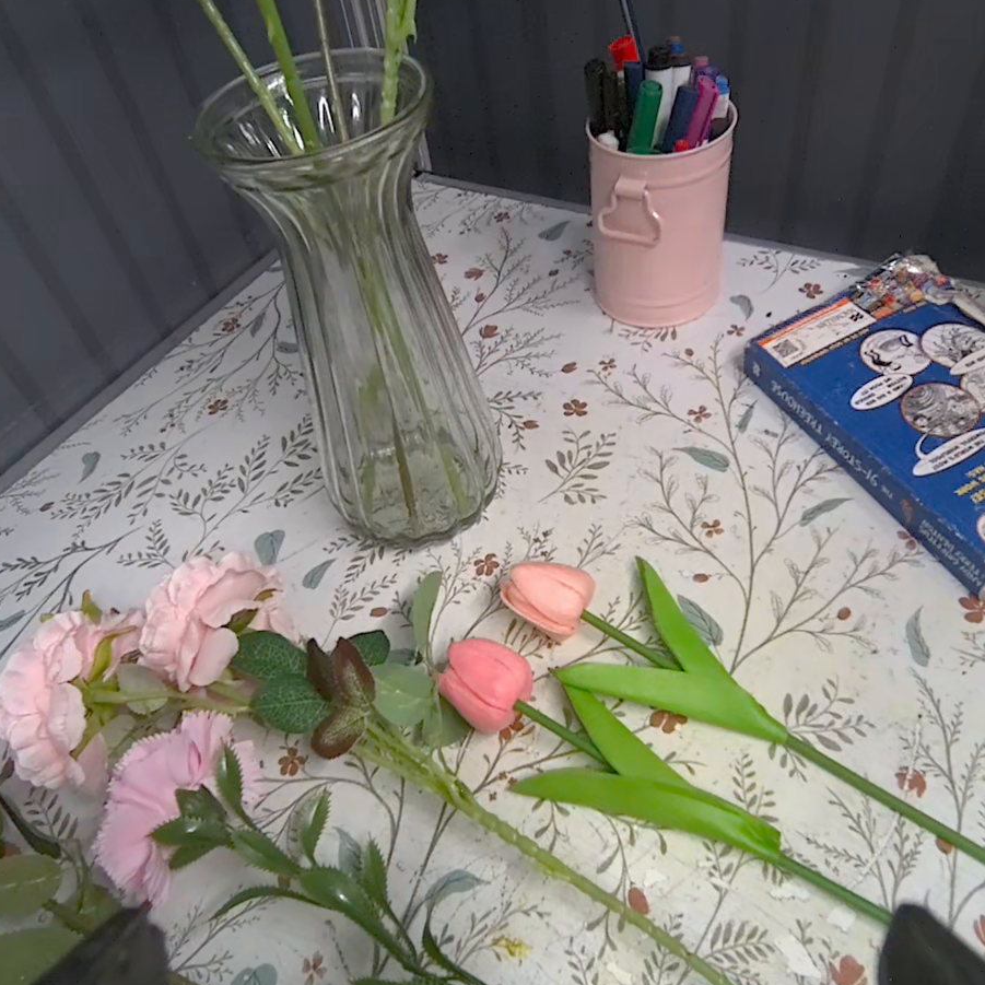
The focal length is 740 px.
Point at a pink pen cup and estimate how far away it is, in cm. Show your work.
Pixel: (656, 195)
Opposite edges: (664, 155), (668, 325)
Apparent size = sqrt((668 - 664)^2 + (325 - 155)^2) = 170 px
Actual size: about 10.6 cm
Distance = focal length * actual size / apparent size = 740 * 10.6 / 170 = 46.1 cm
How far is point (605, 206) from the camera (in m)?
0.47
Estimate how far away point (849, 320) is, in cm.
45.5
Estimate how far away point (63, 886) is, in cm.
33.1
